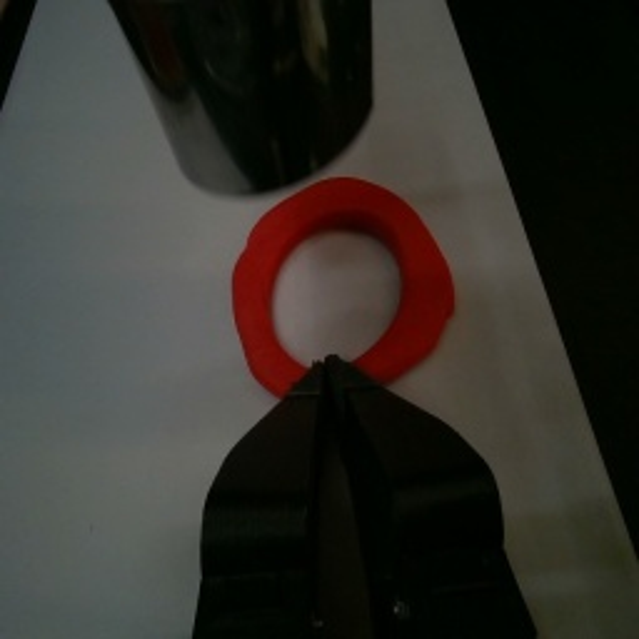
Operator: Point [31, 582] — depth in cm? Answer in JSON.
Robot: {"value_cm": 11.0}
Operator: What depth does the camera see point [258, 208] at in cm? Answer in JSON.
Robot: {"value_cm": 14.8}
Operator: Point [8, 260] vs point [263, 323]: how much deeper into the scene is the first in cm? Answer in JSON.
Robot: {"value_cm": 2.2}
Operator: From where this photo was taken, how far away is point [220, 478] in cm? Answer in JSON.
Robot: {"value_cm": 7.8}
